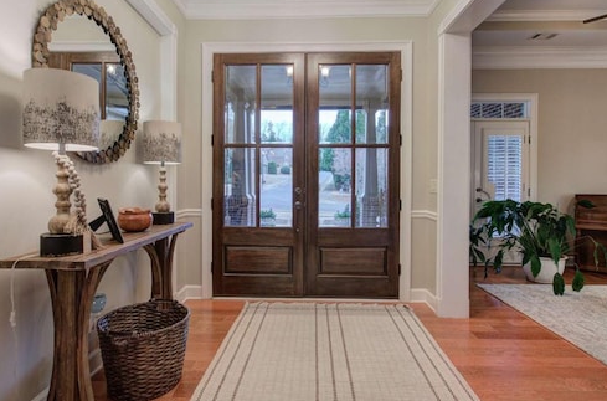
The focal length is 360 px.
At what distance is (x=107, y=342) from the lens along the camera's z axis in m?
1.78

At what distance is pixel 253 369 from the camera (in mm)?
2135

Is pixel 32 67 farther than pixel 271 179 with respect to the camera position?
No

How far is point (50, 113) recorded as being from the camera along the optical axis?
1.34 m

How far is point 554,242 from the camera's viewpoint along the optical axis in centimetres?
353

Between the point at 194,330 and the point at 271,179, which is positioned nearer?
the point at 194,330

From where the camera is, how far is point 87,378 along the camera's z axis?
1540mm

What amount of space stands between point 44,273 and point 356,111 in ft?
8.51

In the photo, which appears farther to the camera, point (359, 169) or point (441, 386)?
point (359, 169)

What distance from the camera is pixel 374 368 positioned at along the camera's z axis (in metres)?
2.17

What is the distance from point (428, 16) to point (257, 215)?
7.72ft

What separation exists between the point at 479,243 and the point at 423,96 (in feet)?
8.05

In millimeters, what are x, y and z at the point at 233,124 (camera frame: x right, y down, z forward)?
(-647, -704, 3294)

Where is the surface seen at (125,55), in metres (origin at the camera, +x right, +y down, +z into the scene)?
(-1.13, -0.92, 2.23)

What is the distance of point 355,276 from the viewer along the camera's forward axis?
3.36 metres

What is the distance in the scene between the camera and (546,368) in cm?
223

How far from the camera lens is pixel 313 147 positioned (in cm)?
326

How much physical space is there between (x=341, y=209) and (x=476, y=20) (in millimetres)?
1826

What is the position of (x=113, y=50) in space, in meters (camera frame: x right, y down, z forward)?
(-1.15, -0.91, 2.11)

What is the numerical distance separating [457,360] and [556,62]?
417 cm

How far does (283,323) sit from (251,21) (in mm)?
2633

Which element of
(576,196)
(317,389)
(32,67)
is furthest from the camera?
(576,196)

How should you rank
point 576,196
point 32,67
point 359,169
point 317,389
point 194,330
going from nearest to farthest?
point 32,67 → point 317,389 → point 194,330 → point 359,169 → point 576,196
